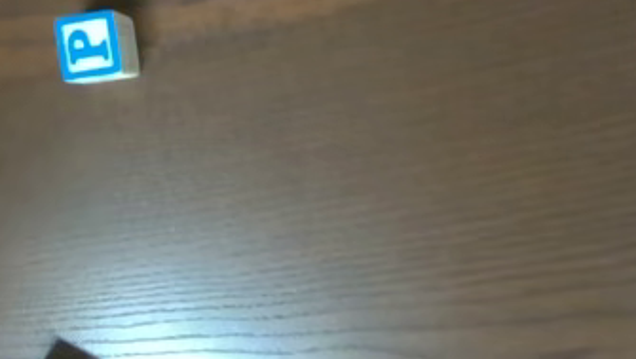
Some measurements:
distance from camera to pixel <310, 120>, in cm? Use a full sentence. -> The photo places pixel <310, 120> at a depth of 31.1 cm.
Give me the range from the camera to pixel <534, 215>. (Unit: cm) Use a full sentence. -> Pixel <534, 215> is at a depth of 31.5 cm.
What's the depth to pixel <270, 158>, in cm? Use a full sentence. -> Measured from the camera, pixel <270, 158> is 31.4 cm away.
Estimate the real-world distance between pixel <310, 120> and pixel <111, 232>. (Unit: cm) Use a full sentence. -> The estimated distance from pixel <111, 232> to pixel <310, 120> is 12.2 cm.
What's the depth of pixel <137, 147> in this frame, in cm? Use a full sentence. -> Pixel <137, 147> appears at a camera distance of 31.4 cm.
Can you tell how far pixel <164, 299> is from the camera, in cm? Use a full sentence. -> Pixel <164, 299> has a depth from the camera of 32.4 cm.
What depth would a depth sensor at the camera report for pixel <128, 306>, in cm? Use a full sentence. -> Pixel <128, 306> lies at roughly 32.5 cm from the camera.
